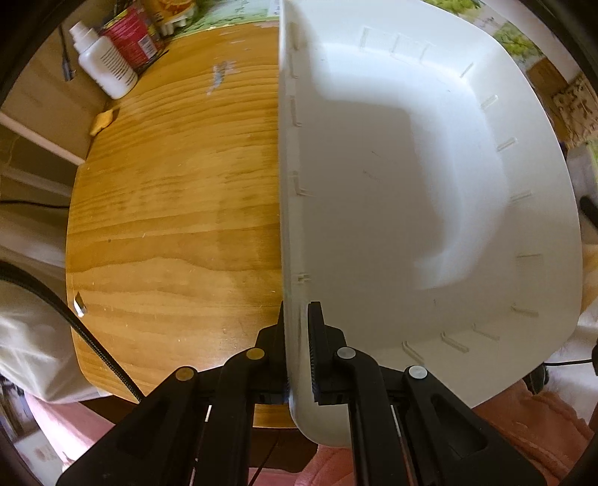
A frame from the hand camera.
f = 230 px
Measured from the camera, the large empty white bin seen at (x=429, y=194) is 6.9 inches away.
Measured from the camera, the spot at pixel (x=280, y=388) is 2.6 inches away.
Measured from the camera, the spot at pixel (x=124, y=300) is 8.6 inches away.
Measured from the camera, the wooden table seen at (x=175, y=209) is 9.0 inches away.
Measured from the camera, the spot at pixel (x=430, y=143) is 6.9 inches away.
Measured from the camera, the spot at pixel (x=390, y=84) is 6.9 inches away.
